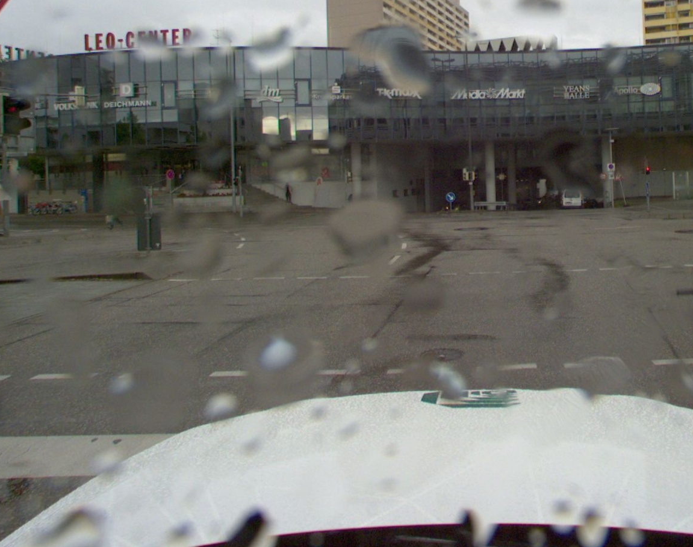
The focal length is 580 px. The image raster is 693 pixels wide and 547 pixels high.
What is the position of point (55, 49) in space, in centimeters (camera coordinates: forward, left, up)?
(904, 415, 325)

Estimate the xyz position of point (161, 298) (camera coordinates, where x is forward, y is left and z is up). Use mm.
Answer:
(8743, 2410, -270)

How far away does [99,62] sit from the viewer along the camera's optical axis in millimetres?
9335

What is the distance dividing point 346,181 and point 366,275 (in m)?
40.5

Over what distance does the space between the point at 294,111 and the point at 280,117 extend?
115 cm

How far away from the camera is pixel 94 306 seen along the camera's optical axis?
27.6ft

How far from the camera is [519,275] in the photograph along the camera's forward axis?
347 inches

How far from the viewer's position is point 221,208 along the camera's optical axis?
44.9 meters

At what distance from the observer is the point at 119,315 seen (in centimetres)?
774

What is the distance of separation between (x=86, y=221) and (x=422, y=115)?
24.0 meters

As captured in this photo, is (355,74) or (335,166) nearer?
(355,74)

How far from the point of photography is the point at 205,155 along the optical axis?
50565 millimetres

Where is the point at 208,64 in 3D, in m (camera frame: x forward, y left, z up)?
(43.19, 9.86, 15.05)

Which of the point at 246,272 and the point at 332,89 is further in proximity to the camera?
the point at 332,89

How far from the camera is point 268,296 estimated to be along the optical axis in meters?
8.47

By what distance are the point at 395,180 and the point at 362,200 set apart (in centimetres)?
637

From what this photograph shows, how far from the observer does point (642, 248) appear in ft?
36.6

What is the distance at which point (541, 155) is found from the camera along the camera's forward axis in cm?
5370

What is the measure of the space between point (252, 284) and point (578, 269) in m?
5.09

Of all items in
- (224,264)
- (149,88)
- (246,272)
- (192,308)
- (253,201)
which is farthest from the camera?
(253,201)

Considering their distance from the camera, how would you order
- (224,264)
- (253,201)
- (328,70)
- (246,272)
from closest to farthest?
(246,272) < (224,264) < (328,70) < (253,201)

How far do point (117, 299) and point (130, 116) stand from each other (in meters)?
35.0

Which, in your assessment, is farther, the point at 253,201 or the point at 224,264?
the point at 253,201
